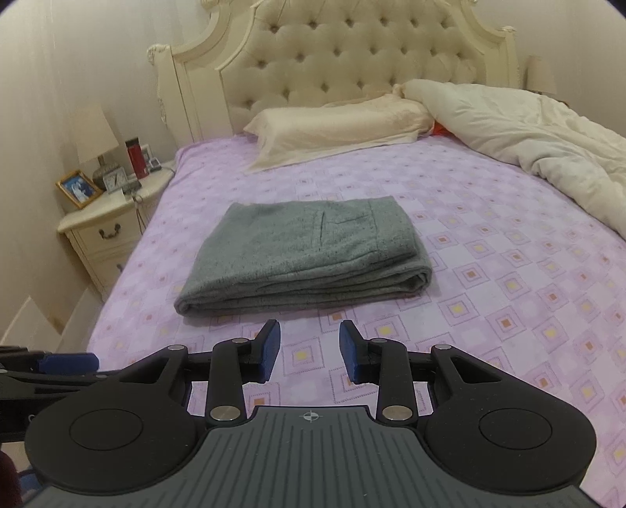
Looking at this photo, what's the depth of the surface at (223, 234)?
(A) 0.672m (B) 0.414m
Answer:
B
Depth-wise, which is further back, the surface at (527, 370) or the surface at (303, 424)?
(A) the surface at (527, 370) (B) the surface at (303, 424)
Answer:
A
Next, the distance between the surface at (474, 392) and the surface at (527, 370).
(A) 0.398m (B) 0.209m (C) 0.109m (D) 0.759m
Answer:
B
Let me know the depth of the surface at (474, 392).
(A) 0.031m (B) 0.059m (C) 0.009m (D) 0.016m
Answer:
B
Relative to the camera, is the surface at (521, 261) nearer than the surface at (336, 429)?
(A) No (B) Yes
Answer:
A
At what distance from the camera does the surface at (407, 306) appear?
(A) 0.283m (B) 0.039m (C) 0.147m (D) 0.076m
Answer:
A
